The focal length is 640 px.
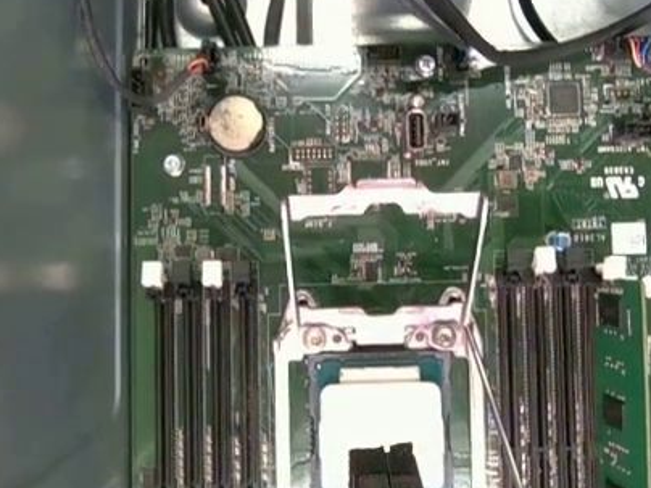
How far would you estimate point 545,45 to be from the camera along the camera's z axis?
0.234 metres

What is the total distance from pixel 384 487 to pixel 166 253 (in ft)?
0.438

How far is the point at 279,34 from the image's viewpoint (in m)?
0.253

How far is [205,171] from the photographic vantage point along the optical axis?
238 millimetres

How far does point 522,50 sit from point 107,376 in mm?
185

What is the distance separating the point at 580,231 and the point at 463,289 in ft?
0.161

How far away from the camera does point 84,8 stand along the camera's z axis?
19.7 centimetres

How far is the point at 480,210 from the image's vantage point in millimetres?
232

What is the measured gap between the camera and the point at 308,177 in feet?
0.777

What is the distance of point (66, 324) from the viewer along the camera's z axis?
191mm

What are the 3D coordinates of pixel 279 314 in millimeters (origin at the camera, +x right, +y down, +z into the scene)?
(-17, 26, 236)

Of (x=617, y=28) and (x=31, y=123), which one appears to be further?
(x=617, y=28)

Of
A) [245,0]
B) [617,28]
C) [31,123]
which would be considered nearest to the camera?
[31,123]

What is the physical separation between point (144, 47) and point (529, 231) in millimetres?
165

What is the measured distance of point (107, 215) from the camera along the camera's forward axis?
22.4 cm

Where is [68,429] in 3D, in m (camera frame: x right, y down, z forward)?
(-0.075, 0.054, 0.190)

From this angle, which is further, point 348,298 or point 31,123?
point 348,298

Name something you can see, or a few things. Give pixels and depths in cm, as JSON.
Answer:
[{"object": "cpu", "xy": [384, 422], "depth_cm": 22.6}]
